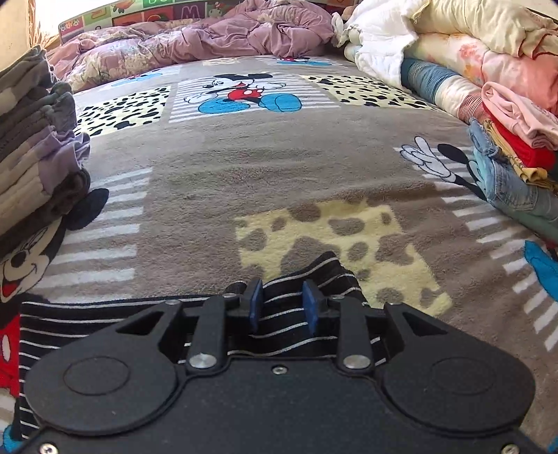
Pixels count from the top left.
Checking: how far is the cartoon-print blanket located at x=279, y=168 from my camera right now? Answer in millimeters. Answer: About 271 millimeters from the camera.
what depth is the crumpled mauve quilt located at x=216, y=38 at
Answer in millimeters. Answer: Roughly 898 millimeters from the viewpoint.
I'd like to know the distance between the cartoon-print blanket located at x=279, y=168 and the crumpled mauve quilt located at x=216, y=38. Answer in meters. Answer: Roughly 1.016 meters in a straight line.
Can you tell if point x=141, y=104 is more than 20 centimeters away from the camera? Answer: Yes
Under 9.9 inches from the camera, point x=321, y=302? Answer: Yes
